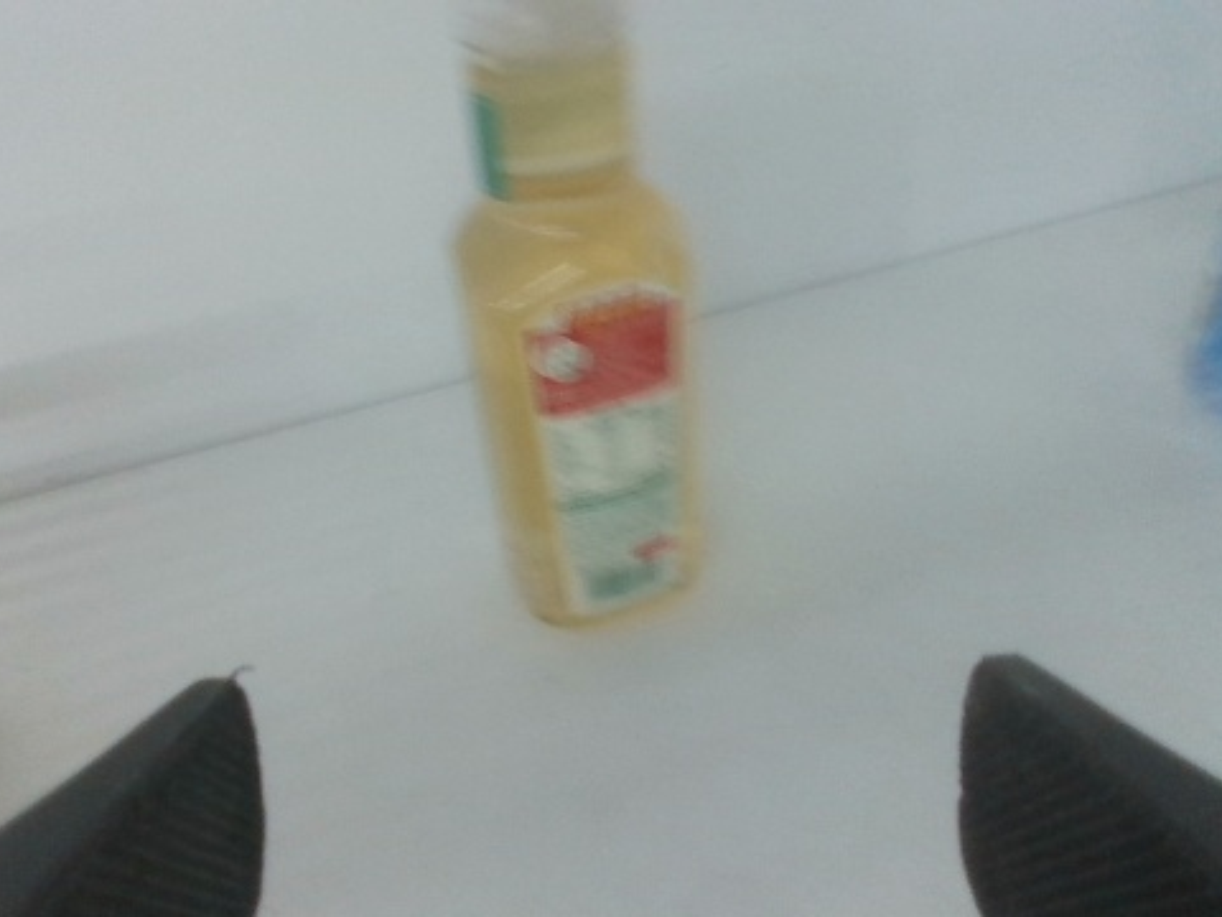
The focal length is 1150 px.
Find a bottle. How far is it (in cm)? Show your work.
Location: (574, 258)
Edge pixels: (470, 324), (691, 288)
Span in the image = √((691 - 470)² + (324 - 288)²) = 224 px
Actual span ≈ 6.0 cm
Depth = focal length × actual span / span in the image = 1150 × 6.0 / 224 = 30.8 cm
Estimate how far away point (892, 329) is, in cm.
51.7
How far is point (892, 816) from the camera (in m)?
0.319
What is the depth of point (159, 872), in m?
0.093
